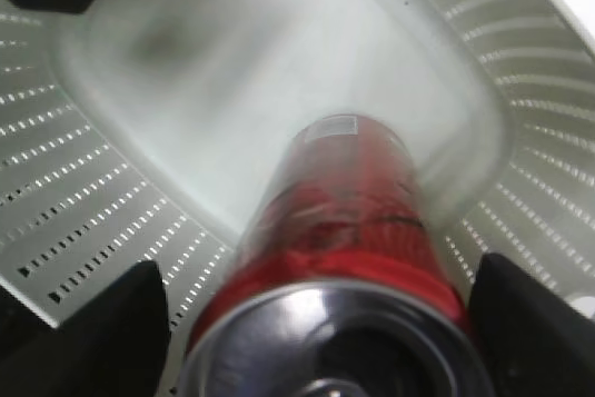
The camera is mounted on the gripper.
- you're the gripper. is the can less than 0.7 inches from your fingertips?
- No
